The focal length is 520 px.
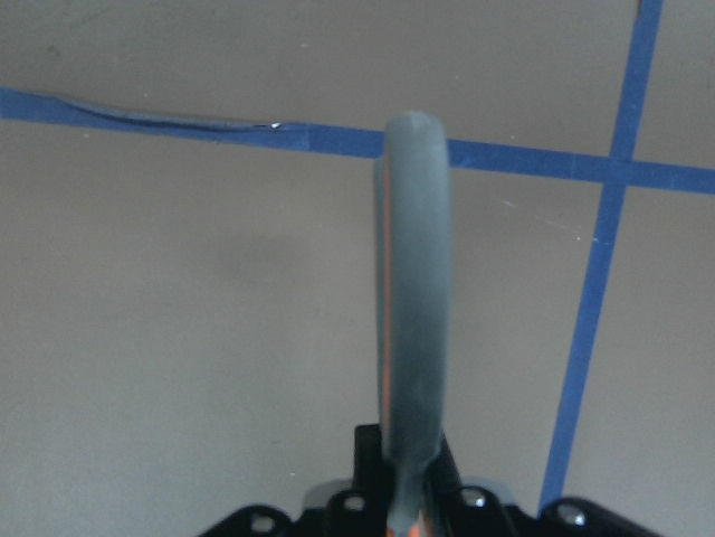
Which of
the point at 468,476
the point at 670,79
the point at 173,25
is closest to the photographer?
the point at 173,25

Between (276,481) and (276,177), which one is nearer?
(276,177)

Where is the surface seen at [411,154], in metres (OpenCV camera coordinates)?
(0.012, -0.026, 0.116)

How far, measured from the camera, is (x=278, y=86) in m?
0.182

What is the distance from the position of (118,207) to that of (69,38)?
0.057 metres

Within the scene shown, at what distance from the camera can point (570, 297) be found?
21.2 cm

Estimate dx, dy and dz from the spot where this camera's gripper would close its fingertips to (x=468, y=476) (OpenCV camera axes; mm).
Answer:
(35, 31, 63)

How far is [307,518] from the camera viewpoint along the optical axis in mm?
117

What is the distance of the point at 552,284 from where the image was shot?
20.9cm

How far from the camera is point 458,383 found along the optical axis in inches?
8.39

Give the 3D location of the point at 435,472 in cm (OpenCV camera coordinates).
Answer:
(1.9, 5.0, 12.9)

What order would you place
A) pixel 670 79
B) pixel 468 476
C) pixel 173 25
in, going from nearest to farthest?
pixel 173 25, pixel 670 79, pixel 468 476

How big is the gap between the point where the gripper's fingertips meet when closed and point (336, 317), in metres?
0.060

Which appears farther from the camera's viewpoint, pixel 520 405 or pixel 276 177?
pixel 520 405

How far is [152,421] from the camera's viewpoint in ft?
0.662

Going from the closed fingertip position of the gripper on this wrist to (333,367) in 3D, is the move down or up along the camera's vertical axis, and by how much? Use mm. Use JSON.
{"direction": "up", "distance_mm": 20}

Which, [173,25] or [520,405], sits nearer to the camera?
[173,25]

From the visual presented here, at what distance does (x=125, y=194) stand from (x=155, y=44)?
5.2 centimetres

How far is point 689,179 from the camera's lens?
20.8 centimetres

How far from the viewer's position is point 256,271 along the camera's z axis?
0.637ft

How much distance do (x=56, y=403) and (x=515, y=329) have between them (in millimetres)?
181

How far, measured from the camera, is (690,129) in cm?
20.3

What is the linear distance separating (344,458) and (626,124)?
0.568ft

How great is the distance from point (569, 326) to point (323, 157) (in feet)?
0.398

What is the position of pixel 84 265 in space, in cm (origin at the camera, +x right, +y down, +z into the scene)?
(-9.9, -0.2, 18.7)

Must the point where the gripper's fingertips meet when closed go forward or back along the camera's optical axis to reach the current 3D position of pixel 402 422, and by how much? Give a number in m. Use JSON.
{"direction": "back", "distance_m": 0.039}
